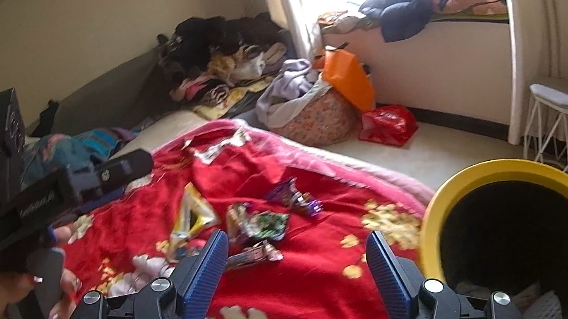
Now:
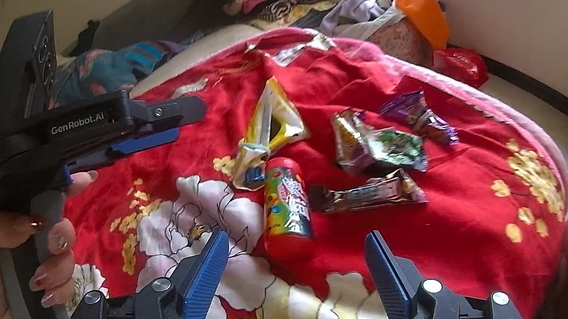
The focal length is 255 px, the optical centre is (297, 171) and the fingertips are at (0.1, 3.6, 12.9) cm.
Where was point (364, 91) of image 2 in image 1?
[256, 183]
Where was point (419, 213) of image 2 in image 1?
[276, 267]
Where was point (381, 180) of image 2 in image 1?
[250, 249]
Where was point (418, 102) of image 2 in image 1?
[289, 188]
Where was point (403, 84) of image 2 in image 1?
[285, 174]
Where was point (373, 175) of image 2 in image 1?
[248, 246]
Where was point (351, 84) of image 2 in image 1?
[249, 178]
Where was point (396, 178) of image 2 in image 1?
[261, 246]
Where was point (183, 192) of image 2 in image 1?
[138, 266]
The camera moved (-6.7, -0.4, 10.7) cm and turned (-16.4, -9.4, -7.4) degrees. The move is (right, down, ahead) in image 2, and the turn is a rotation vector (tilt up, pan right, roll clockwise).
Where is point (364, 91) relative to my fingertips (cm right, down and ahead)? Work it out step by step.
Same point in image 1: (256, 183)
Lens distortion: small
With the camera's turn undone = (256, 183) rotated by (16.4, 9.4, 7.4) degrees = (301, 106)
Disparity in x = 301 - 364 = -63 px
Pixels from centre = 301 - 297 = 4 px
Depth = (focal length * move right - pixels from centre * move ahead) / disparity = (255 * (-6.7) - 4 * 10.7) / (-63) = (-1708.5 - 42.8) / (-63) = -1751.3 / (-63) = 27.8 cm
Right of the camera ≈ 7.7 cm
Down from the camera ≈ -9.2 cm
From the fingertips = (right, down, depth) - fingertips = (7.7, -9.2, 27.8) - (0.1, 3.6, 12.9) = (7.6, -12.8, 14.9) cm
Is that point where the fingertips would close? no
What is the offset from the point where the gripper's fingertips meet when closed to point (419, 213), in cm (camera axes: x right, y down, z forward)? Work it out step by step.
Same point in image 1: (276, 267)
Lens distortion: too large to triangulate
Estimated depth ≈ 14.9 cm
Right of the camera ≈ 7.8 cm
Down from the camera ≈ 2.8 cm
From the fingertips = (right, down, depth) - fingertips = (7.8, 2.8, 14.9) - (0.1, 3.6, 12.9) = (7.7, -0.8, 2.0) cm
Is that point where the fingertips would close? no
